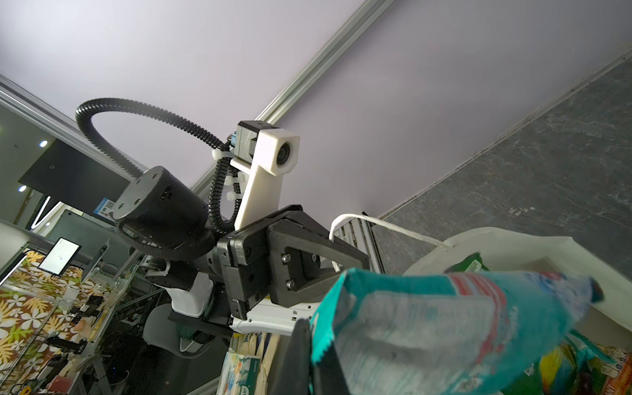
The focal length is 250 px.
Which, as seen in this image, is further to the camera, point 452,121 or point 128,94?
point 452,121

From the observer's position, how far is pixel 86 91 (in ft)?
1.546

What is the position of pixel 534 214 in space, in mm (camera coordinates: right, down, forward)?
(373, 26, 452)

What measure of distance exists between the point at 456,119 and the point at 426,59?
0.150 m

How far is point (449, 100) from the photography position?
20.98 inches

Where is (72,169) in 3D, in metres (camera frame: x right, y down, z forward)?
(-0.607, -0.065, 0.610)

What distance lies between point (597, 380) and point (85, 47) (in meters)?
0.798

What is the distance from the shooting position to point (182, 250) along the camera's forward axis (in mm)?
230

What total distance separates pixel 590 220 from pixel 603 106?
0.218 meters

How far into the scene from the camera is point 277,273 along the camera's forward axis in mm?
207

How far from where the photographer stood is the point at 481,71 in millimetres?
503

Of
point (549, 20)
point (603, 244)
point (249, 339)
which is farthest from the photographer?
point (249, 339)

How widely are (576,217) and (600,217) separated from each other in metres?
0.024

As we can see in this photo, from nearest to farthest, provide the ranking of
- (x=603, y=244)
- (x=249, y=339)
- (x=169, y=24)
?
1. (x=603, y=244)
2. (x=169, y=24)
3. (x=249, y=339)

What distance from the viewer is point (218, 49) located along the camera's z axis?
0.447 metres

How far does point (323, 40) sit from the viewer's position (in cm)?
45.1

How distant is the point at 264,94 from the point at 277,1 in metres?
0.149

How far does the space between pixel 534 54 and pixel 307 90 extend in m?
0.434

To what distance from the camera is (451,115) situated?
0.553m

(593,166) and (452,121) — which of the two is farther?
(452,121)

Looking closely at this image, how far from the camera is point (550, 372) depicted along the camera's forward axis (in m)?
0.255

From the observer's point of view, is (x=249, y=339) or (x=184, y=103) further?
(x=249, y=339)

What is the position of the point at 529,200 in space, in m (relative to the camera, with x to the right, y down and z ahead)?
(0.379, 0.004, 0.467)
